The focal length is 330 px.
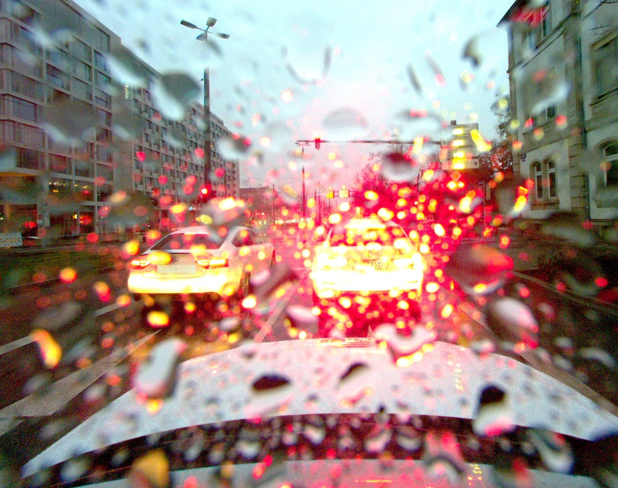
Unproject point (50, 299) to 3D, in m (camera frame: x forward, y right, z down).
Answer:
(6.94, -4.85, 0.99)

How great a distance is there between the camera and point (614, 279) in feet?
17.6

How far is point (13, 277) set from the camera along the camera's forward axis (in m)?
9.88

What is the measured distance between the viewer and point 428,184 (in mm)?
15908

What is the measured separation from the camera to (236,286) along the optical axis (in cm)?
575

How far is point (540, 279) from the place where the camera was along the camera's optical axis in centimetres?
674

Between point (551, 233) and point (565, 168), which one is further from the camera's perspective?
point (551, 233)

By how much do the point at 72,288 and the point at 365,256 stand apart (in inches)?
276

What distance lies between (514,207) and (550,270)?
919cm

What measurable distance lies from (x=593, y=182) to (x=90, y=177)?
209 ft

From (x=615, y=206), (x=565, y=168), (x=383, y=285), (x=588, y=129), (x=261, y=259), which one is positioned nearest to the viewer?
(x=383, y=285)

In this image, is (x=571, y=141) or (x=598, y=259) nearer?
(x=598, y=259)

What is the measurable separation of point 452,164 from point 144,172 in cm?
6405

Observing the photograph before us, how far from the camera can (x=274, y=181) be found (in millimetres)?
44421

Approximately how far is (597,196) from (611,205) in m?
0.62

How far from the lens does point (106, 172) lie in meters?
59.1

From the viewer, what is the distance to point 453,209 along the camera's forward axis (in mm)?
70147

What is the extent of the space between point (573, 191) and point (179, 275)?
14869 mm

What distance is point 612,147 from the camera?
11.0m

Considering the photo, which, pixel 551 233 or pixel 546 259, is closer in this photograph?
pixel 546 259

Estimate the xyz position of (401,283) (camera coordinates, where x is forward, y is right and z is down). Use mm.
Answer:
(4883, 1399, 577)

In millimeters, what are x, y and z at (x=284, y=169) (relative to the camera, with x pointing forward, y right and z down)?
(48519, -3406, -11056)

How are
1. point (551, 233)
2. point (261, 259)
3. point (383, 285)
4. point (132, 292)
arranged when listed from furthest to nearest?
point (551, 233)
point (261, 259)
point (132, 292)
point (383, 285)
